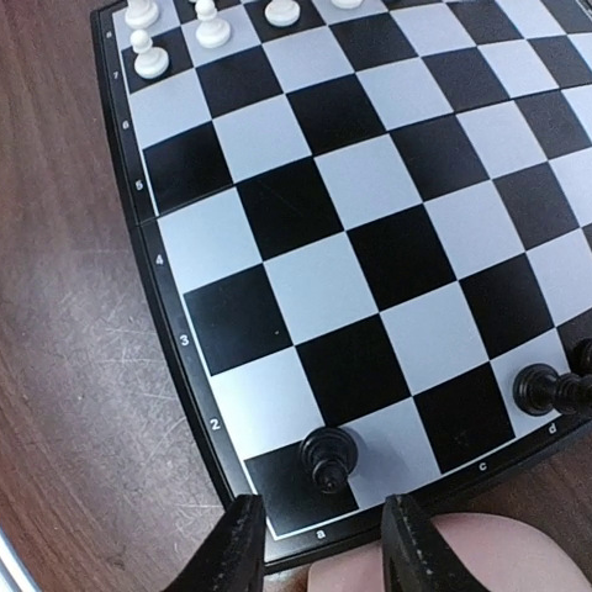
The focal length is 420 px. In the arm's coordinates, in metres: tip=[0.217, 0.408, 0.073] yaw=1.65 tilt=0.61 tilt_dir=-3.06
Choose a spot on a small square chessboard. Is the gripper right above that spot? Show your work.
Small square chessboard: pixel (389, 202)
Where the gripper would land: (323, 500)
Offset right in the image ≈ 0.026 m
Offset up in the image ≈ 0.097 m
Image right, in the arm's axes = (cos(yaw), sin(yaw)) = (cos(1.65), sin(1.65)) = (-0.079, 0.997)
Image up, in the arm's axes = (-sin(yaw), cos(yaw)) = (-0.997, -0.079)
Move = offset right · image right + offset up · image up = 0.026 · (-0.079, 0.997) + 0.097 · (-0.997, -0.079) = (-0.099, 0.018) m
Target = tip + move = (0.217, 0.408) + (-0.099, 0.018) = (0.118, 0.426) m
Length of the move = √((-0.099)² + 0.018²) = 0.101 m
Lined up (within 0.02 m)? 0.101 ≥ 0.02, so no
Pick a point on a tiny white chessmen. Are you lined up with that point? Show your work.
Tiny white chessmen: pixel (153, 58)
Where the gripper would land: (323, 500)
Offset right in the image ≈ -0.072 m
Offset up in the image ≈ 0.168 m
Image right, in the arm's axes = (cos(yaw), sin(yaw)) = (cos(1.65), sin(1.65)) = (-0.079, 0.997)
Image up, in the arm's axes = (-sin(yaw), cos(yaw)) = (-0.997, -0.079)
Move = offset right · image right + offset up · image up = -0.072 · (-0.079, 0.997) + 0.168 · (-0.997, -0.079) = (-0.162, -0.085) m
Target = tip + move = (0.217, 0.408) + (-0.162, -0.085) = (0.055, 0.323) m
Length of the move = √((-0.162)² + (-0.085)²) = 0.183 m
Lined up (within 0.02 m)? 0.183 ≥ 0.02, so no
